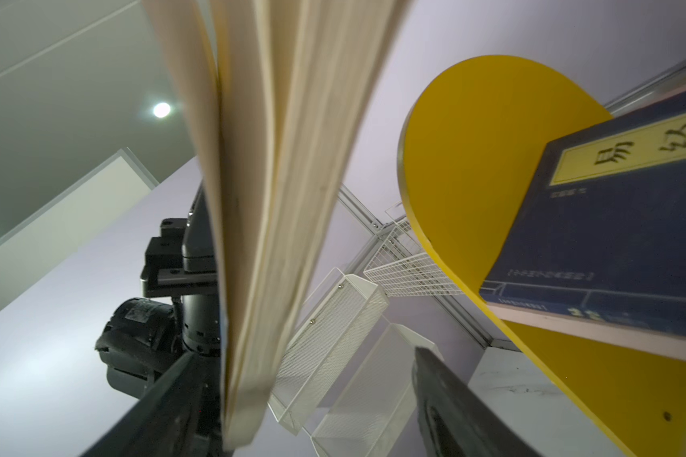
From the gripper's fingertips, is the yellow label at most 30 cm away in a straight line?
1. Yes
2. No
Answer:
1
If the robot picked up the yellow label, which way would it have to carry it in the image to reach the navy book, down or up?
1. down
2. up
Answer:
1
Which way along the left-right axis of the frame is the navy book from the hand?
1. left
2. right
Answer:
2
